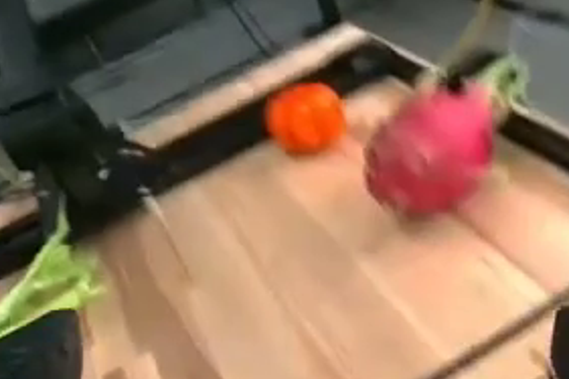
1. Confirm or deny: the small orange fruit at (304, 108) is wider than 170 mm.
No
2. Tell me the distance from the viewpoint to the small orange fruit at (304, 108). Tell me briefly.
The camera sees the small orange fruit at (304, 108) at a depth of 658 mm.
